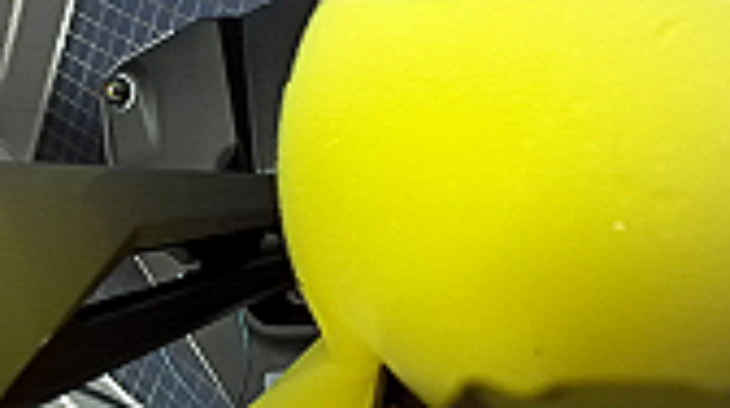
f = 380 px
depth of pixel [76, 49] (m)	0.928
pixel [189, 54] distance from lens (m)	0.498
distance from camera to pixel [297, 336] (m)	0.420
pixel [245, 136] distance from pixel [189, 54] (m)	0.137
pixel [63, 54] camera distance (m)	0.944
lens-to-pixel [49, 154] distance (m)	1.001
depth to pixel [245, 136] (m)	0.484
